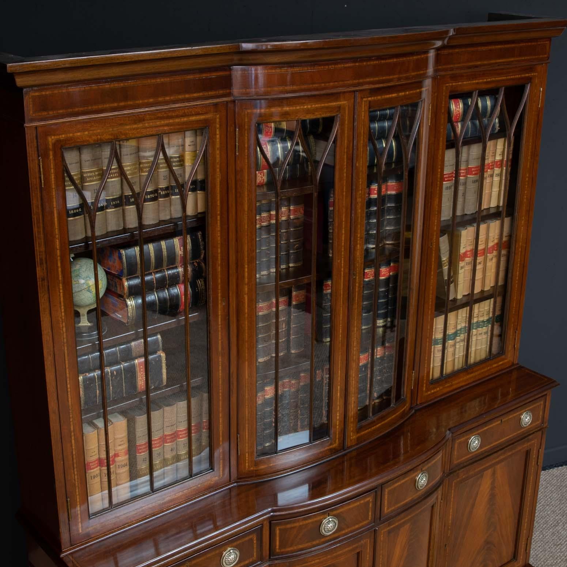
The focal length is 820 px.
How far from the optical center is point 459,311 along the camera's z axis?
261 cm

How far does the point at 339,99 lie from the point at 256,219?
35 cm

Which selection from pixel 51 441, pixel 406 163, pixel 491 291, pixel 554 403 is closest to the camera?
pixel 51 441

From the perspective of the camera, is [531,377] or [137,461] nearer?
[137,461]

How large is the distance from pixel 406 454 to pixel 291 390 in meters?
0.41

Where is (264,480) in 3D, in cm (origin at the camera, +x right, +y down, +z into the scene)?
(-5, 53, 221)

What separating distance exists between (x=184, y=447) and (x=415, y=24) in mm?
1563

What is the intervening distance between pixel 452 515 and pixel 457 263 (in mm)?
794

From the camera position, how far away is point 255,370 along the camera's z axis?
2113mm

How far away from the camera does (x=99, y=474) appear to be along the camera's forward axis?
6.47ft

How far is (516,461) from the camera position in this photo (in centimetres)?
275

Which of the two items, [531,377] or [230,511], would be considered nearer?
[230,511]

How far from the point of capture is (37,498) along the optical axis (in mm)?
2060

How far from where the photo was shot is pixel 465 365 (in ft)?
8.85

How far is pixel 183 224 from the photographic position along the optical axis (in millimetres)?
1894

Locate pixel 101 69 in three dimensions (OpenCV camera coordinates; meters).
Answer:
(-0.36, -0.43, 1.63)

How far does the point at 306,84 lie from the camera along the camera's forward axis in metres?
1.89

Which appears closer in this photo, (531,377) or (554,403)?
(531,377)

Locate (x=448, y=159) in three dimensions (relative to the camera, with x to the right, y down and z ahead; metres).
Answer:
(0.47, -0.35, 2.37)

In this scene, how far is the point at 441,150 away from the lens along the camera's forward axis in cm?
231

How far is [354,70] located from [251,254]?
504 mm

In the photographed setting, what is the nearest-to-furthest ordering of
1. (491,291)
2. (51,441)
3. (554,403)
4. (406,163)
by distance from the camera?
(51,441), (406,163), (491,291), (554,403)

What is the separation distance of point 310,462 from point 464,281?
768mm
